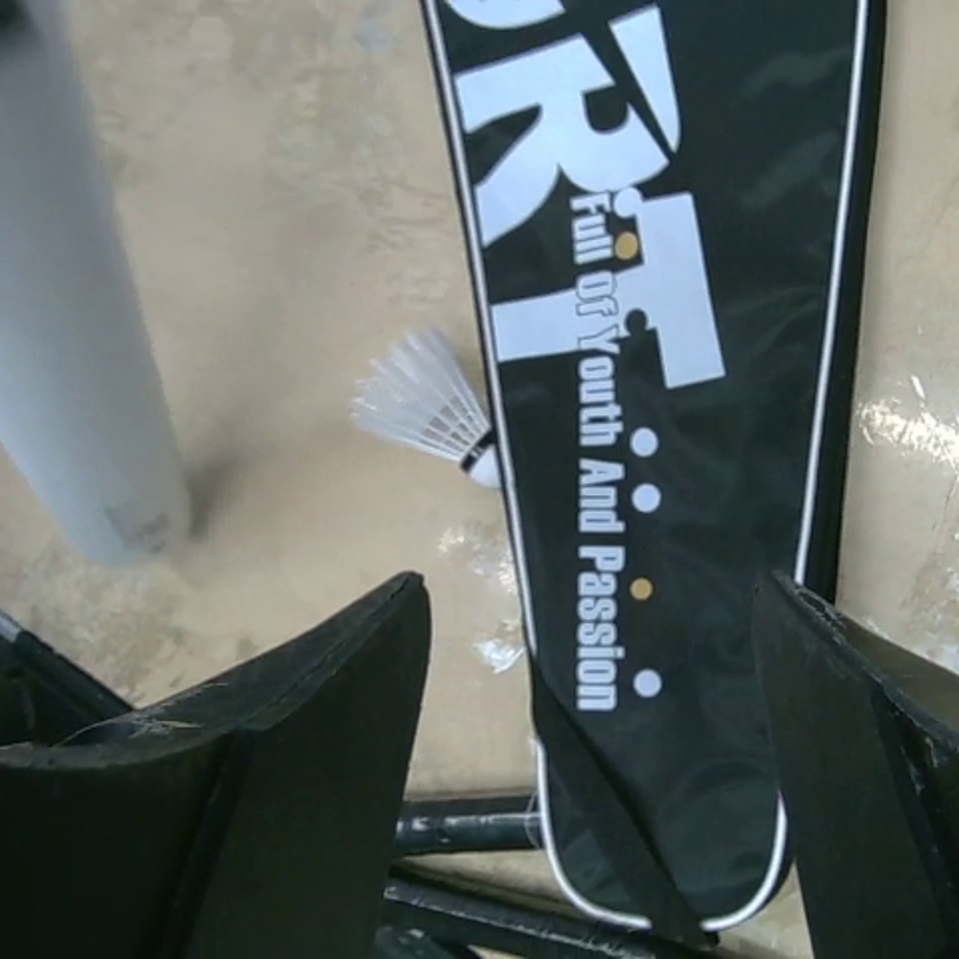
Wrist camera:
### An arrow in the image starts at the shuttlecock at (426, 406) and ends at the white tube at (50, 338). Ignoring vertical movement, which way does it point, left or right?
left

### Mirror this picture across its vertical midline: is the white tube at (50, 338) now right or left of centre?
right

